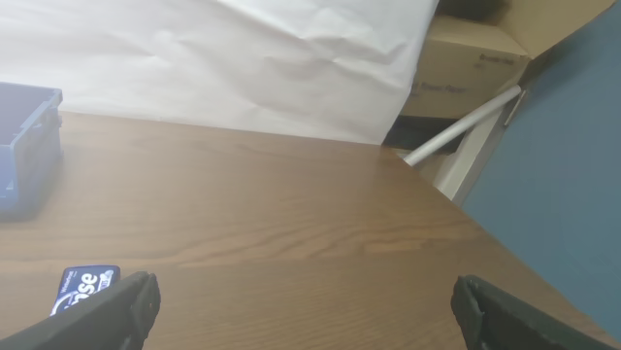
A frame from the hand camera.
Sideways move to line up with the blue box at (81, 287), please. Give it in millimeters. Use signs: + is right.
-175
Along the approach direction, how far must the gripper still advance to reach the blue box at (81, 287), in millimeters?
96
